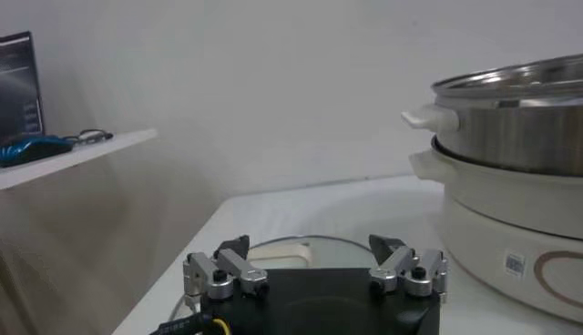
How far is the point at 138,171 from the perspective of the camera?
77.9 cm

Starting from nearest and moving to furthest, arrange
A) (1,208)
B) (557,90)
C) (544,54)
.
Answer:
(557,90) < (544,54) < (1,208)

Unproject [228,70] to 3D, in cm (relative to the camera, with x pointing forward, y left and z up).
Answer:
(67.6, 15.0, 22.6)

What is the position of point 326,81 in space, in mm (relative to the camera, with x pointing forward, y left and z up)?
(658, -71, 195)

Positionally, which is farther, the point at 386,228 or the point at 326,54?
the point at 326,54

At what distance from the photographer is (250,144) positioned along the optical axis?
72.1 centimetres

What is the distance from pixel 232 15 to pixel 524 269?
659mm

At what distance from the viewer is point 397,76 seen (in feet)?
2.090

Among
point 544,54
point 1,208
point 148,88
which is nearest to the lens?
point 544,54

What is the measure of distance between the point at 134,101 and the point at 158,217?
0.309 metres

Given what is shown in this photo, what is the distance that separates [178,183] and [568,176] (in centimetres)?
75.0

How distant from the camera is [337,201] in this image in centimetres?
62.3

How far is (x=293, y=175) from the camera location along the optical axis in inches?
28.78

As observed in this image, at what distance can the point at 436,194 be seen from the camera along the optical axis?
57.4 cm

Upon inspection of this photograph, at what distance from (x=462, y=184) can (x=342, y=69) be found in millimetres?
415

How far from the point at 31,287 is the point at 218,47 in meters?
0.973

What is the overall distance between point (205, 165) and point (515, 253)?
64.8 centimetres

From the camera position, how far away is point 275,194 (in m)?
0.726

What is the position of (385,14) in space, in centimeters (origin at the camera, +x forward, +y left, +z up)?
(60.4, -18.6, 31.7)

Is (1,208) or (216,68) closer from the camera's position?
(216,68)

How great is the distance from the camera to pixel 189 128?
28.64 inches

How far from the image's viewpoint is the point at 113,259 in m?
0.876

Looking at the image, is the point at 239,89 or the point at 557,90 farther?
the point at 239,89
